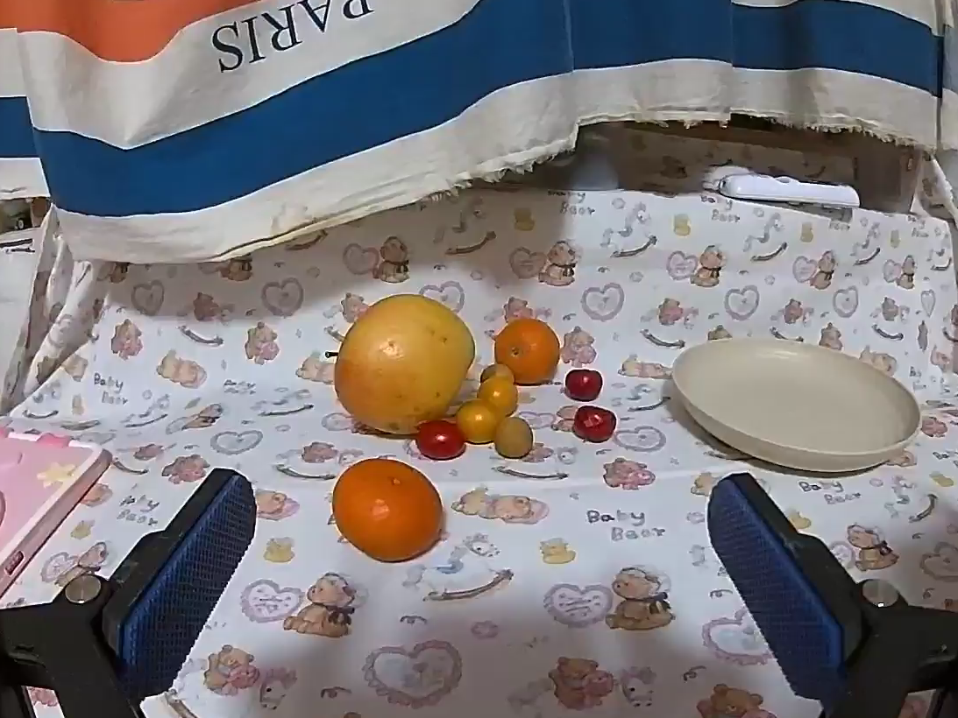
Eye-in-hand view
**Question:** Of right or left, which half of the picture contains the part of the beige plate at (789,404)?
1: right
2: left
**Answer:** 1

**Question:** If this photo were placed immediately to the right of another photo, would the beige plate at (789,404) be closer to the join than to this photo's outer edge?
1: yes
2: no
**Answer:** 2

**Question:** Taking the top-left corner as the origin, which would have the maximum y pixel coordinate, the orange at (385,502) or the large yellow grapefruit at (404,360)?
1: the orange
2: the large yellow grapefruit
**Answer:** 1

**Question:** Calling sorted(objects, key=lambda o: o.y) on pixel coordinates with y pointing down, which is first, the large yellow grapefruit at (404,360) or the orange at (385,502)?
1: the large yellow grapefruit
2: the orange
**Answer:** 1

